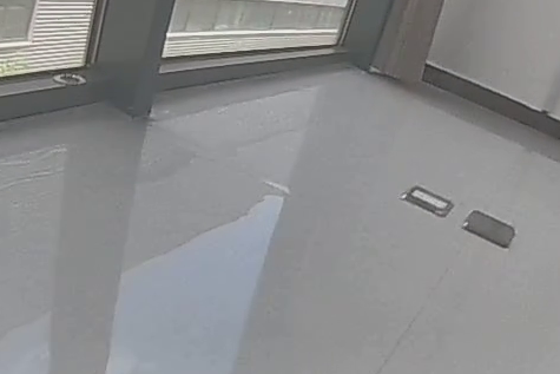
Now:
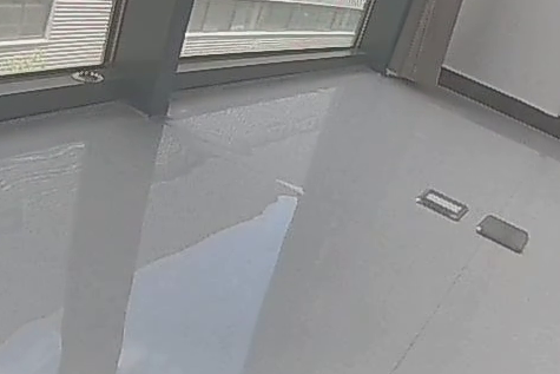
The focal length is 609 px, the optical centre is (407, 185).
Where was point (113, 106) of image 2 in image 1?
[96, 108]
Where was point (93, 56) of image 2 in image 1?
[75, 58]
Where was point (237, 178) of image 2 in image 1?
[222, 179]
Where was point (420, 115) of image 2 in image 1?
[405, 112]
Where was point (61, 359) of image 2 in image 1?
[48, 364]
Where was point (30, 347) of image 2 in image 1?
[16, 353]
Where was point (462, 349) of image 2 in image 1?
[450, 346]
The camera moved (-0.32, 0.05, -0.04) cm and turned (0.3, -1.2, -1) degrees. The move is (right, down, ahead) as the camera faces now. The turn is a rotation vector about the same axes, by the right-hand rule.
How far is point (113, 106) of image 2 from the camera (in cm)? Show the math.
Same point in image 1: (96, 108)
Lens distortion: too large to triangulate
Estimated depth ≈ 131.6 cm
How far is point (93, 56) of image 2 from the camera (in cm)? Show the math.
Same point in image 1: (75, 58)
Lens distortion: too large to triangulate
Estimated depth ≈ 131.8 cm
